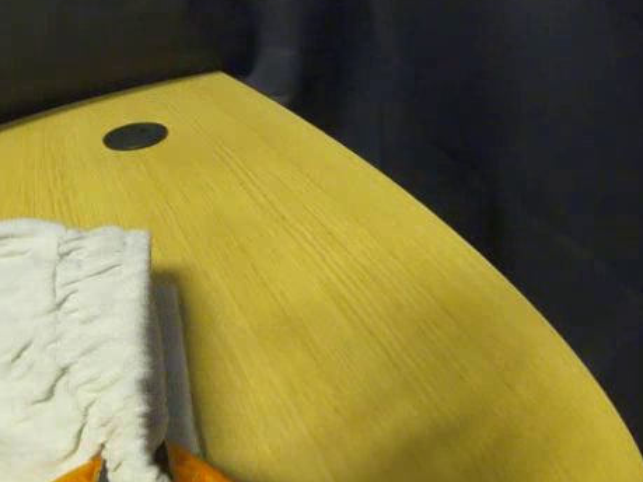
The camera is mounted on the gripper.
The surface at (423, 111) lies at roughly 24.0in from the camera.
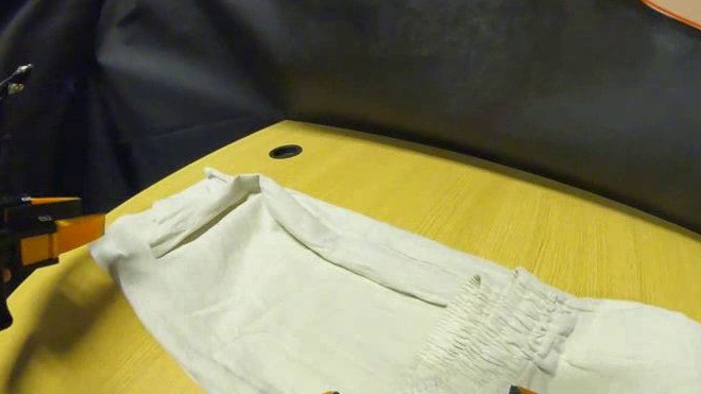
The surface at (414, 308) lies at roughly 10.0in from the camera.
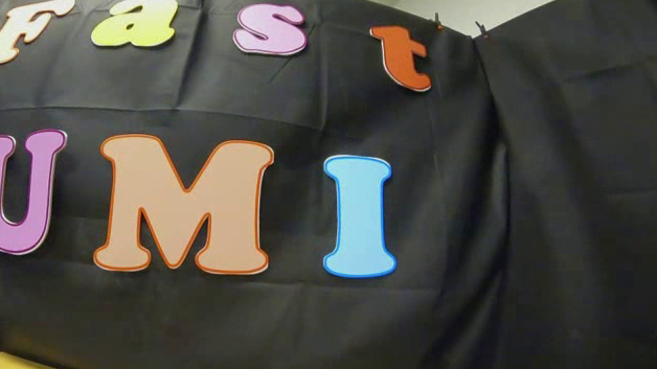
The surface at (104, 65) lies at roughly 24.0in from the camera.
